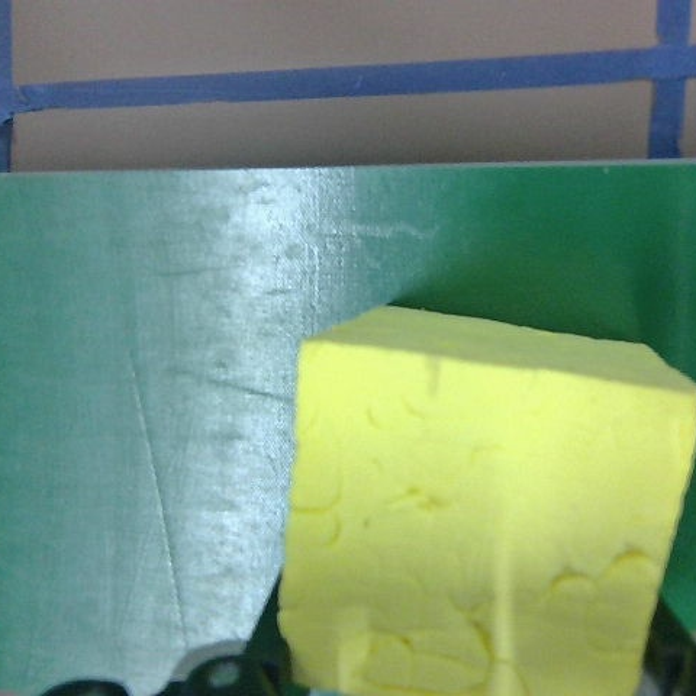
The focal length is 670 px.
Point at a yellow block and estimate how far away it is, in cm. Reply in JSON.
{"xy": [490, 477], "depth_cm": 10.3}
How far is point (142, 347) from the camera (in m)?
0.18
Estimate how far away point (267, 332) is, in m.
0.17
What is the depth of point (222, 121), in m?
0.24
